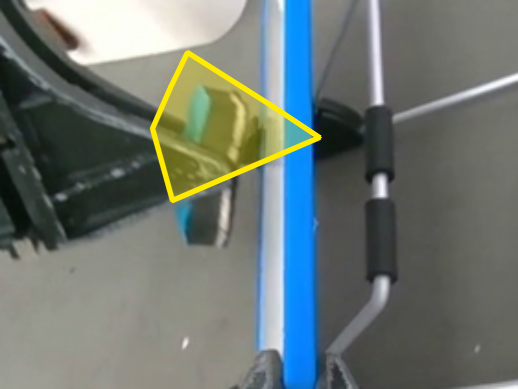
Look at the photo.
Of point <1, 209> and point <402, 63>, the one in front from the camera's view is point <1, 209>.
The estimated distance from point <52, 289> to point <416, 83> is 273 mm.
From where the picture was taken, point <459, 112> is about 358 mm away.
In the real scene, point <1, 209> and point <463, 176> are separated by 209 mm, point to point.
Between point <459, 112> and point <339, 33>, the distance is 106 mm.
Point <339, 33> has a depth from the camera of 431 mm.
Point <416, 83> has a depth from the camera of 383 mm.
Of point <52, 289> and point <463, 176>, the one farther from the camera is point <52, 289>.
